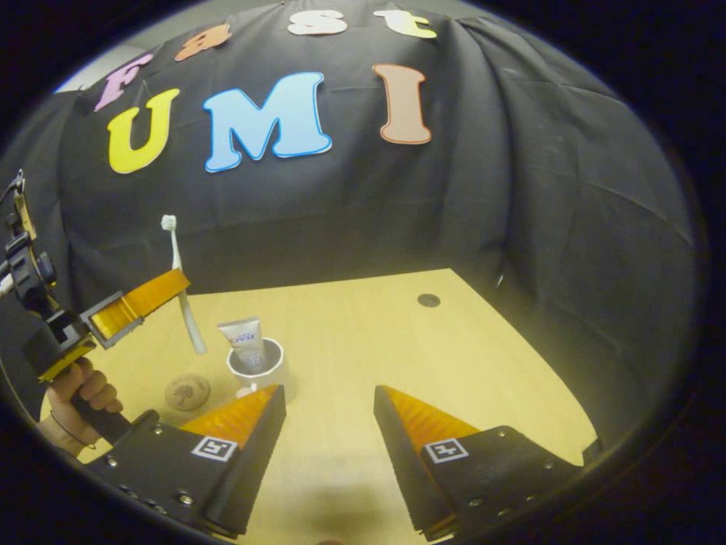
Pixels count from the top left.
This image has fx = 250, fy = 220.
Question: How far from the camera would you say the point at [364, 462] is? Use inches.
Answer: 8.0 in.

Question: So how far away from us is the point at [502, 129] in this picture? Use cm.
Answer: 52.6 cm.

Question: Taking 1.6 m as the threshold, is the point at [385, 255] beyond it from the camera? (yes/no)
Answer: No.

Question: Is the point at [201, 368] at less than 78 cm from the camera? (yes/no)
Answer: Yes.

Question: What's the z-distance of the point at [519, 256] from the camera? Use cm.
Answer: 64.5 cm.

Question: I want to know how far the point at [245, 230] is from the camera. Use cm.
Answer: 59.7 cm.

